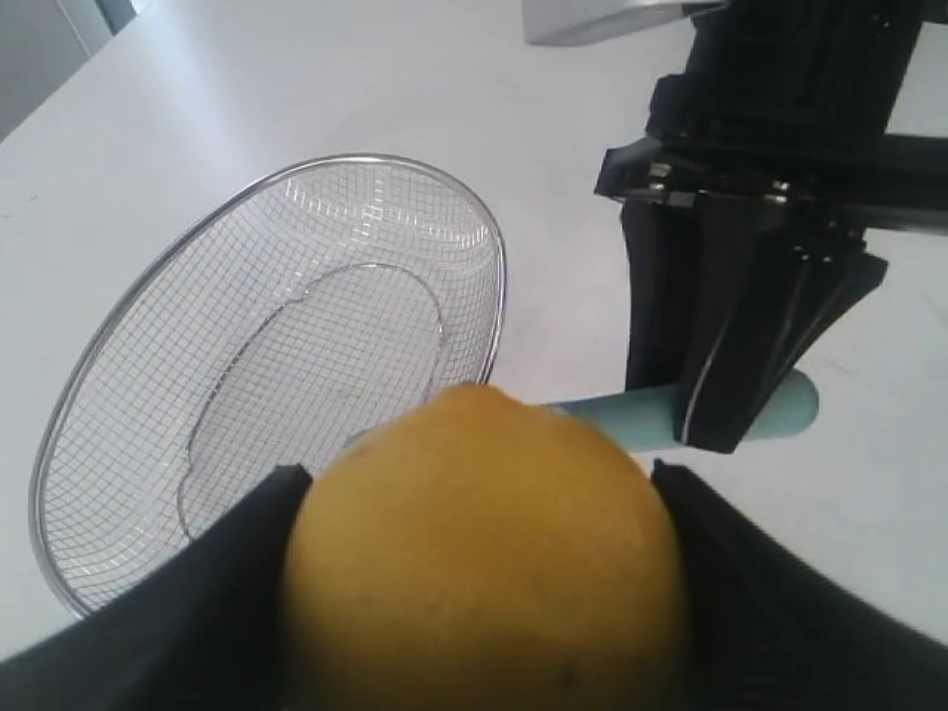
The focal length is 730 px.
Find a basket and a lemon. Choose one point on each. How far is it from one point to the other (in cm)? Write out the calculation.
Basket: pixel (91, 400), depth ≈ 39.7 cm
Lemon: pixel (482, 557), depth ≈ 8.2 cm
Gap in the image plane ≈ 20.8 cm
Depth gap = 39.7 − 8.2 = 31.5 cm
Straight-line distance = √(gap in the image plane² + depth gap²) = √(20.8² + 31.5²) = 37.7 cm
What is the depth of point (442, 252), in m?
0.461
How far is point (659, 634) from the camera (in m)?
0.086
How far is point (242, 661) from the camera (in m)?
0.084
